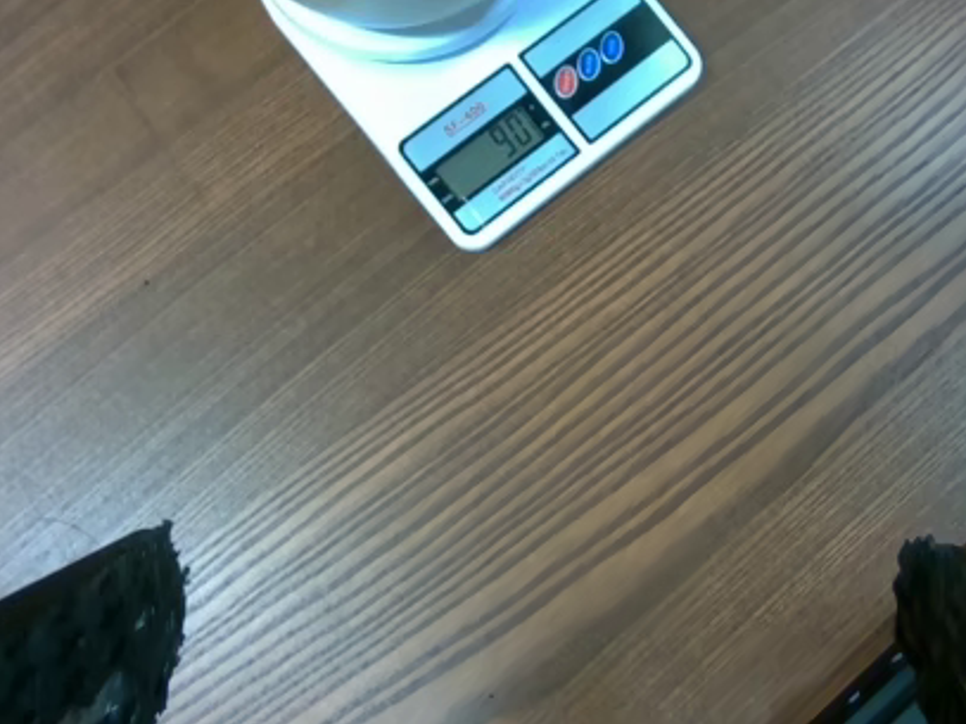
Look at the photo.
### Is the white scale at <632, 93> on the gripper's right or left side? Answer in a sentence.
Pretty sure it's right.

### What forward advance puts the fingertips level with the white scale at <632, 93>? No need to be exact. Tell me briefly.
Still 12 in.

